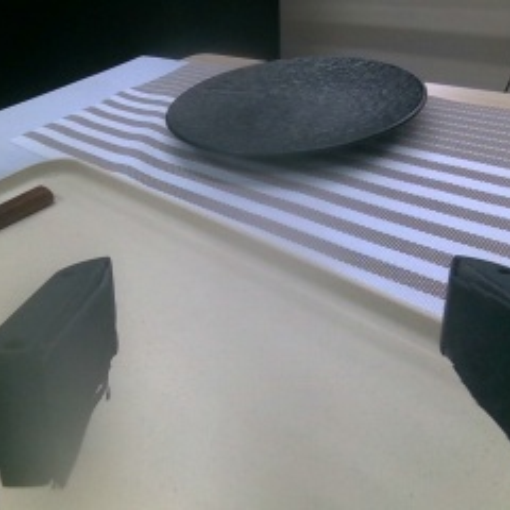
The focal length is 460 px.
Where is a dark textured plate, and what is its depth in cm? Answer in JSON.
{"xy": [302, 105], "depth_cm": 40.0}
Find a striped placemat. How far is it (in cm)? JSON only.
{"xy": [487, 183], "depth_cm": 28.0}
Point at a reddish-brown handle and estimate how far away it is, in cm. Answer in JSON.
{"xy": [37, 198], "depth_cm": 31.9}
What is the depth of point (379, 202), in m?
0.278
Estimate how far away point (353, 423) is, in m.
0.165
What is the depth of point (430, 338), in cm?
18.7
